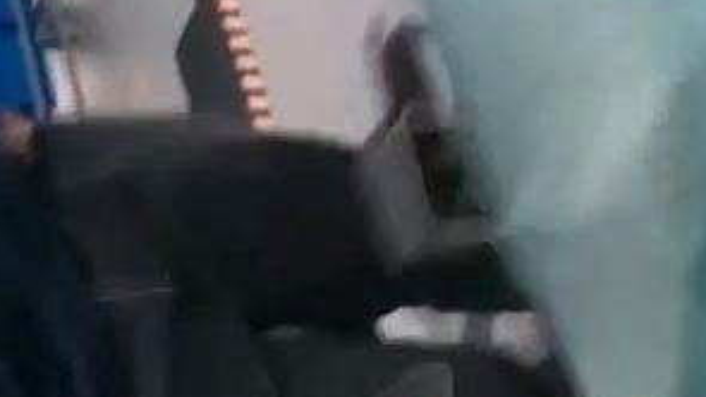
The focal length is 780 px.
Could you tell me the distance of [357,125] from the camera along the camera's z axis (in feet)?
6.199

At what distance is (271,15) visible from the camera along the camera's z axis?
7.158ft

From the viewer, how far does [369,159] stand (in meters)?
0.275

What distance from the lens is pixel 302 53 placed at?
2070mm
